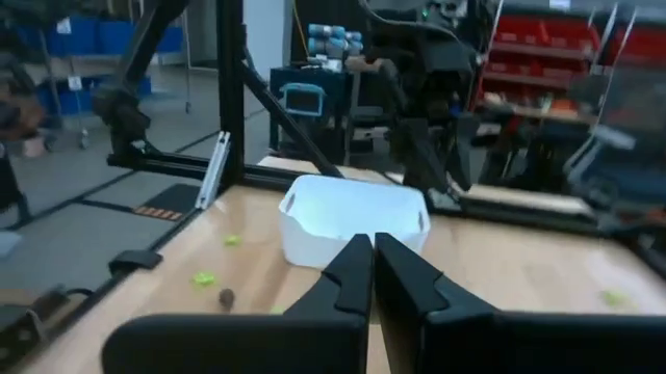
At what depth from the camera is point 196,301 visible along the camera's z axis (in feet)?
1.26

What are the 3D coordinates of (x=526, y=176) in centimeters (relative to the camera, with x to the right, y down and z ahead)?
(147.9, -9.3, 259.8)

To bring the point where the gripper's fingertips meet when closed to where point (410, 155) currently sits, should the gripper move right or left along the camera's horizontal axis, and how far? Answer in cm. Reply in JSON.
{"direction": "right", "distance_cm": 6.9}

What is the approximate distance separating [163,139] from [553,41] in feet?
12.82

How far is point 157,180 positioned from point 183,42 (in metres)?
2.66

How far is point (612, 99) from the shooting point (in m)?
2.04

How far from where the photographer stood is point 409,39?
0.36m

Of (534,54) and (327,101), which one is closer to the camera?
(327,101)

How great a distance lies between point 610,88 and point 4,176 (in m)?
3.55

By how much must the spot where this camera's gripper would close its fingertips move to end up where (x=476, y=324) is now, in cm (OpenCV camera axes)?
(0.7, -0.2, -6.8)

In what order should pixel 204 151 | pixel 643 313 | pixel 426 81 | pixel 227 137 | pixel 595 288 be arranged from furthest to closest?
pixel 204 151
pixel 227 137
pixel 595 288
pixel 643 313
pixel 426 81

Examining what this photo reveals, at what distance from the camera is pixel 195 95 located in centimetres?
490.9

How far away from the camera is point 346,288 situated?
68mm

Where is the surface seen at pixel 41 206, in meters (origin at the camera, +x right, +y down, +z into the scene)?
(-1.819, 0.112, 2.068)

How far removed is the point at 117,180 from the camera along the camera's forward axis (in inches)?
98.56

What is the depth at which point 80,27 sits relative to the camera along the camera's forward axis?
2.91 m

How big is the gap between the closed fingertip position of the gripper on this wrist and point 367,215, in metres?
0.45

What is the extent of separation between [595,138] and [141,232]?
107.83 inches

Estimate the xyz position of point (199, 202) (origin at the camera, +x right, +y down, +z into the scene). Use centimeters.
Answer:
(-23.7, 2.4, 58.9)

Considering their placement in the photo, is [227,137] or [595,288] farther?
[227,137]

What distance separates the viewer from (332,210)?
55.7cm

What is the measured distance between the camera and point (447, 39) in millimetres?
336

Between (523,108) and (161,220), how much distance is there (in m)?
2.73

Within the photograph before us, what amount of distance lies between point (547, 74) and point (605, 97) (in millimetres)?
1553

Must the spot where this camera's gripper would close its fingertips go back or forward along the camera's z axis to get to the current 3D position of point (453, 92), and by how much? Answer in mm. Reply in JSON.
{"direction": "forward", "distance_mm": 246}

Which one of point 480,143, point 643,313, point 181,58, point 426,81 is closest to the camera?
point 426,81
